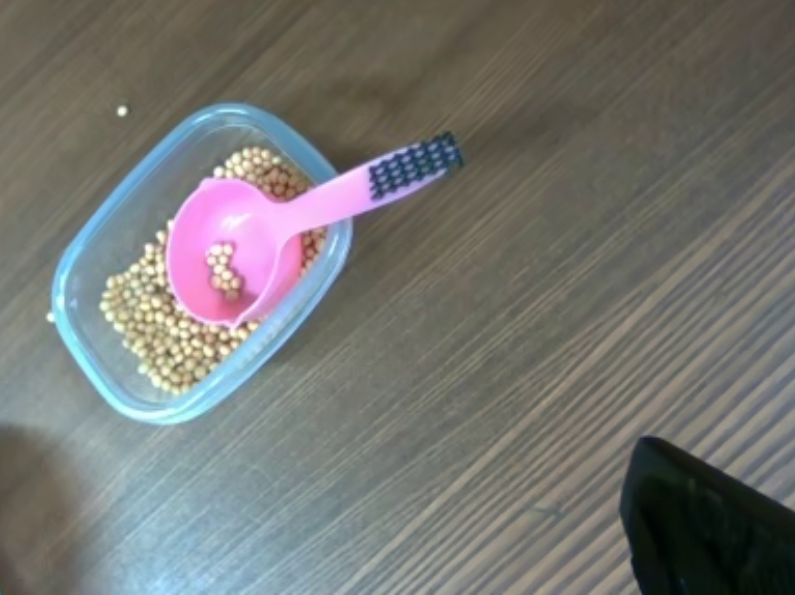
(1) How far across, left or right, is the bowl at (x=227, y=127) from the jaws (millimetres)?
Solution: 40 millimetres to the left to line up with the bowl at (x=227, y=127).
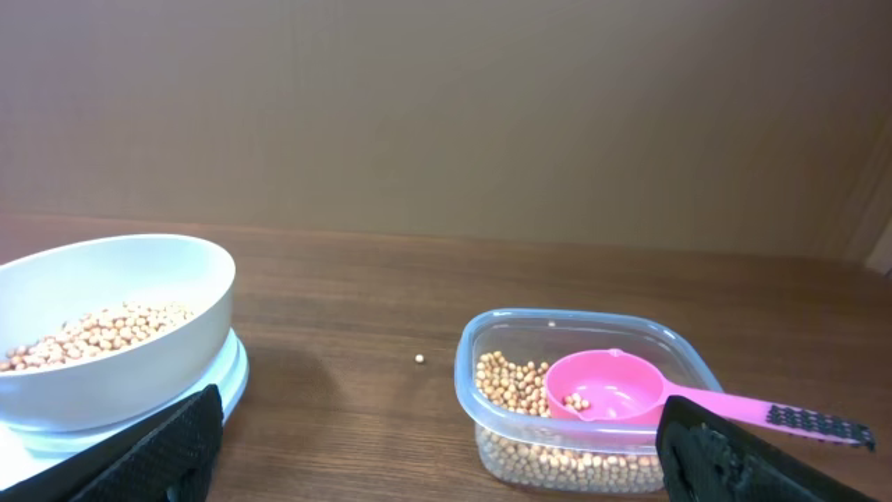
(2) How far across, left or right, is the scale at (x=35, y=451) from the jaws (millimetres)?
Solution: 239 millimetres to the left to line up with the scale at (x=35, y=451).
